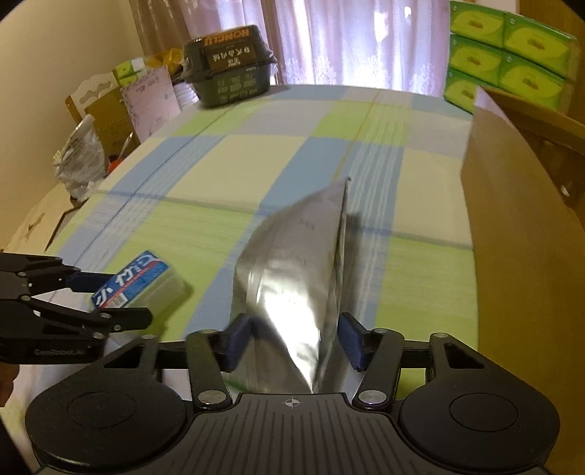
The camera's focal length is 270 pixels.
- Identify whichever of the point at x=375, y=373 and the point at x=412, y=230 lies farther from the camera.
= point at x=412, y=230
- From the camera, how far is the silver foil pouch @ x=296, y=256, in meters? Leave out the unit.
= 0.128
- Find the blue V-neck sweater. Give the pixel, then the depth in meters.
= not visible
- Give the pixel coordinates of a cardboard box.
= x=523, y=219
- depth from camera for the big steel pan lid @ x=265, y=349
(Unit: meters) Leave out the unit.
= not in this picture
